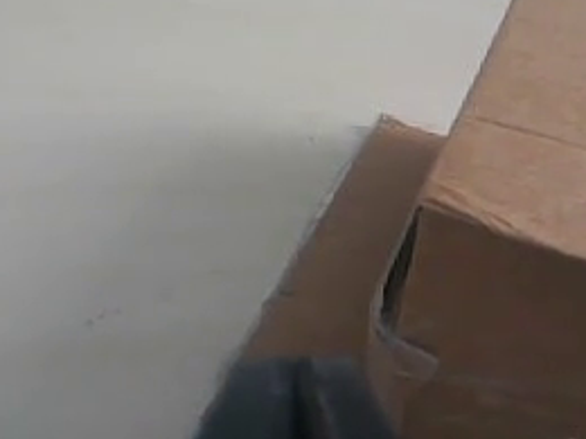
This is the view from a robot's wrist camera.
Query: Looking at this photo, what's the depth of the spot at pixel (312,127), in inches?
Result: 19 inches.
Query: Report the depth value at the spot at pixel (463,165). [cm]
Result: 28 centimeters.
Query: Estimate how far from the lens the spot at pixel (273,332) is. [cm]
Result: 38 centimeters.
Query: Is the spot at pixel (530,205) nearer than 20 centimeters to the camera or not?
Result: No.
